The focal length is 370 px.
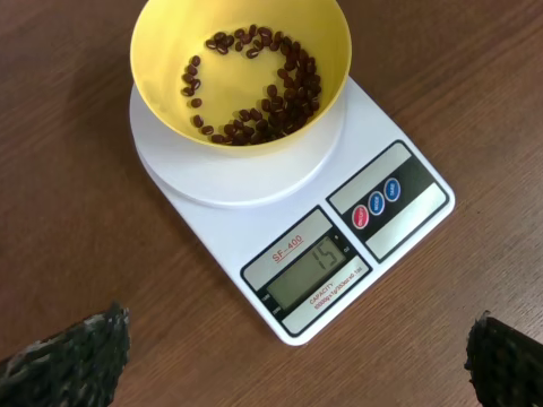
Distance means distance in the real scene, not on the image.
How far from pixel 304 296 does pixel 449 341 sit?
0.104 m

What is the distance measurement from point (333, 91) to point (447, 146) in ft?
0.388

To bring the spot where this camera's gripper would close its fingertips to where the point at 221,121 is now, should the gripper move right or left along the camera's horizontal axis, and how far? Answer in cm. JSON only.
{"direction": "left", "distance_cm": 4.0}

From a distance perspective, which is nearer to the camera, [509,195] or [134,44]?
[134,44]

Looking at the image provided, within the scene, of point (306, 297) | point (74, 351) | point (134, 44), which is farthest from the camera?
point (306, 297)

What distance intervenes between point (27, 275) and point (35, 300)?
19 mm

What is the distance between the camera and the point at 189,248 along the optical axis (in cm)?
26.4

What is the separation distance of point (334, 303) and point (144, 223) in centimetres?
14.5

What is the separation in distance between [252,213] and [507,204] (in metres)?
0.185

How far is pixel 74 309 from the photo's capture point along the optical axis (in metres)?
0.261

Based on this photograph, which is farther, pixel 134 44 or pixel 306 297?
pixel 306 297

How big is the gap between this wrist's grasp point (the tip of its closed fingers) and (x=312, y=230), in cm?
14.6

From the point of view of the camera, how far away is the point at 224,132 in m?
0.239

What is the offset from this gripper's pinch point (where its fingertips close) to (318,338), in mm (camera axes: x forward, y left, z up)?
(149, -24, -56)

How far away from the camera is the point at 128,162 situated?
28.3cm

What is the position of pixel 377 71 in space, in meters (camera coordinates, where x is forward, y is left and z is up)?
(0.284, -0.084, 0.104)

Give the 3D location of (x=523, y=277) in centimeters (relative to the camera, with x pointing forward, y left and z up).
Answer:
(24.1, -17.7, -5.2)

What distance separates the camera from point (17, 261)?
27.2 centimetres

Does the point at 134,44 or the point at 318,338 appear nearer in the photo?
the point at 134,44

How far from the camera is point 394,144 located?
24.7 cm

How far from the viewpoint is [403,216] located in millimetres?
240

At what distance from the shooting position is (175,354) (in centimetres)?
24.9

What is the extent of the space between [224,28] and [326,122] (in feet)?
0.304

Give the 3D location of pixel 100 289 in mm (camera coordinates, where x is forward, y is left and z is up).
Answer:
(263, 117, -59)

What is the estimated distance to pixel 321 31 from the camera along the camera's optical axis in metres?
0.220

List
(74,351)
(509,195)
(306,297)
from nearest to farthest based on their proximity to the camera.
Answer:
(74,351) → (306,297) → (509,195)

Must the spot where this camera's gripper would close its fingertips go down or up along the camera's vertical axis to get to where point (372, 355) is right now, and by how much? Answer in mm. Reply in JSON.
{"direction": "down", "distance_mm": 67}
